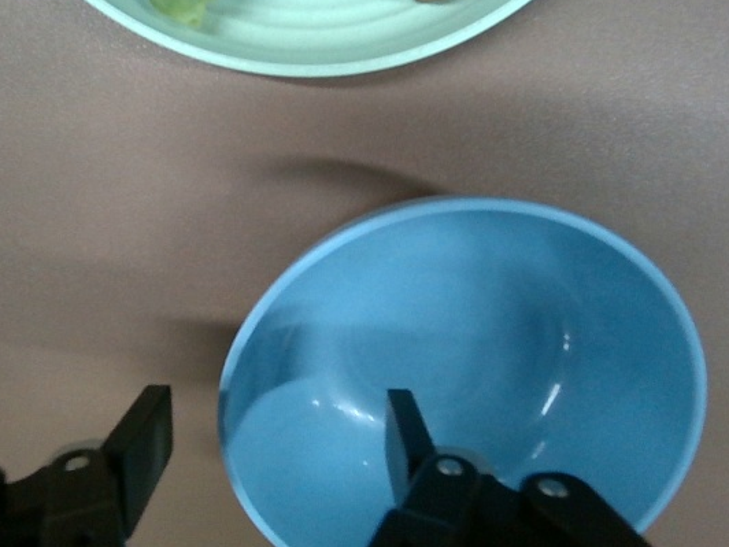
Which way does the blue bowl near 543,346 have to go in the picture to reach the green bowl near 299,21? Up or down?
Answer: up
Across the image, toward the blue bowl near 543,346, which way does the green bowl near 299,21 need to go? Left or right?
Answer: right
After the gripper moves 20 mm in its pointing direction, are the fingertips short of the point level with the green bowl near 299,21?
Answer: no
